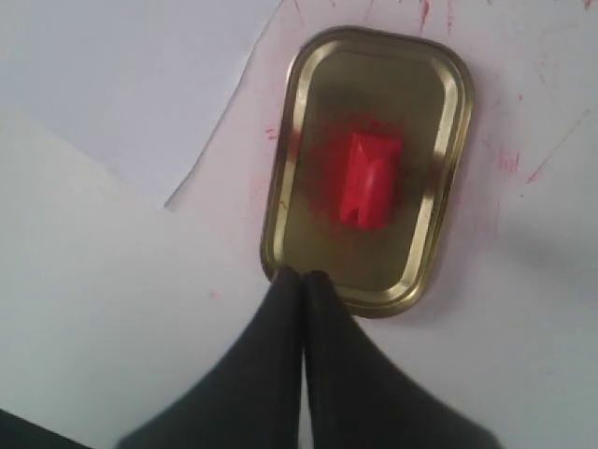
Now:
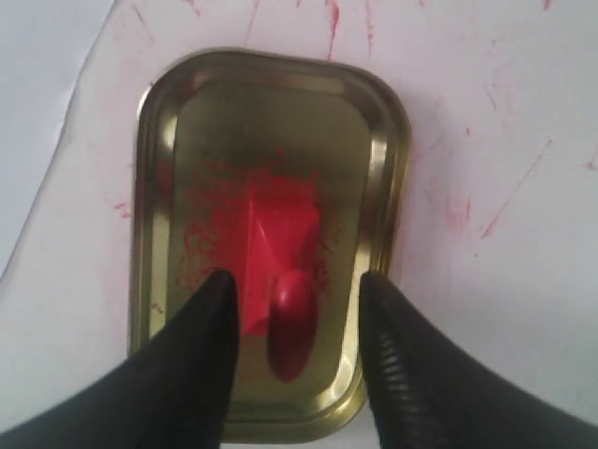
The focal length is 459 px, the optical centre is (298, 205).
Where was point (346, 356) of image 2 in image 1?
[411, 260]
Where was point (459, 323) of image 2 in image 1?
[503, 247]
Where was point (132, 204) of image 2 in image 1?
[278, 129]
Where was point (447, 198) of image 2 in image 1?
[500, 147]
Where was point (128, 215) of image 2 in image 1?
[273, 137]
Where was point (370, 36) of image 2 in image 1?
[450, 23]
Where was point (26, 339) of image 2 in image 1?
[198, 215]
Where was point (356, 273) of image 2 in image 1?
[425, 196]
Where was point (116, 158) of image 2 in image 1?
[270, 99]
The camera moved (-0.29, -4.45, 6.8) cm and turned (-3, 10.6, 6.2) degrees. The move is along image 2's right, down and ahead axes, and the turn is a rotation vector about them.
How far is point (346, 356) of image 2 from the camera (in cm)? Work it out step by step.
In image 1: (411, 260)
Lens distortion: small
Corrected for the turn = (411, 260) rotated by (3, -10.6, -6.2) degrees = (328, 227)
Disparity in y = 227 − 356 = -129 px
Pixels from centre = 227 − 205 = 22 px
Depth = (focal length × move down − pixels from centre × move ahead) / disparity = (459 × (-4.45) − 22 × 6.8) / (-129) = (-2042.55 − 149.6) / (-129) = -2192.15 / (-129) = 17.0 cm
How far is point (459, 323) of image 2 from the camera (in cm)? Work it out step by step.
In image 1: (503, 247)
Lens distortion: small
Corrected for the turn = (503, 247) rotated by (3, -10.6, -6.2) degrees = (410, 204)
Disparity in y = 204 − 323 = -119 px
Pixels from centre = 204 − 205 = -1 px
Depth = (focal length × move down − pixels from centre × move ahead) / disparity = (459 × (-4.45) − (-1) × 6.8) / (-119) = (-2042.55 − (-6.8)) / (-119) = -2035.75 / (-119) = 17.1 cm
